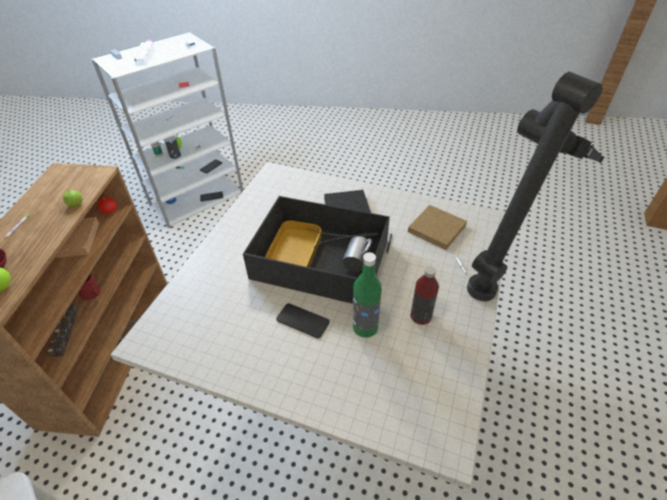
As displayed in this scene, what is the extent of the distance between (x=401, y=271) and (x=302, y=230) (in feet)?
1.285

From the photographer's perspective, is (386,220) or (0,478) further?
(0,478)

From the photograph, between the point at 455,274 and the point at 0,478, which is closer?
the point at 455,274

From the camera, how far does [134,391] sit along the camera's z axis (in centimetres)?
199.5

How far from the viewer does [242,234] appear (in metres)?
1.635

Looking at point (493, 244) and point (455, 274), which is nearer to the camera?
point (493, 244)

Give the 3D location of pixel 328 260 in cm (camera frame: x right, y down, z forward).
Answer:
(-1.6, 3.5, 153.5)

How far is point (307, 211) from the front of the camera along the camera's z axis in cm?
160.3

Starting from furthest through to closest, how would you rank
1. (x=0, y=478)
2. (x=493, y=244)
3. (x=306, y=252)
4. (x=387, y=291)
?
(x=0, y=478), (x=306, y=252), (x=387, y=291), (x=493, y=244)

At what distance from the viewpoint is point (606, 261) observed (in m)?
2.495

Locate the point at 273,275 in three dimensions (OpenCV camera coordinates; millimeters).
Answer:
(-191, 80, 1428)

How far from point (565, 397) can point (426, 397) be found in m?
1.095

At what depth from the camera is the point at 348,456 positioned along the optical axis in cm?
178.6

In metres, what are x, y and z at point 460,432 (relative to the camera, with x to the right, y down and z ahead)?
(0.315, 0.453, 1.120)

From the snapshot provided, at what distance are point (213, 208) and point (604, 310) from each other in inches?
89.29

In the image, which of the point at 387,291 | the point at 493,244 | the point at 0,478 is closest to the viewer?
the point at 493,244

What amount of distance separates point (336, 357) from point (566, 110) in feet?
2.787

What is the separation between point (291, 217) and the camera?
1.650 m

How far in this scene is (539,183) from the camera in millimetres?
1151

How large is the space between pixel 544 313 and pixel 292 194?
4.615ft

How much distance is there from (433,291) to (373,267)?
208 millimetres

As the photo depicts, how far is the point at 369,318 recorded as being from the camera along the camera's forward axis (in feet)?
4.111

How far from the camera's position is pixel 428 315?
1.317m
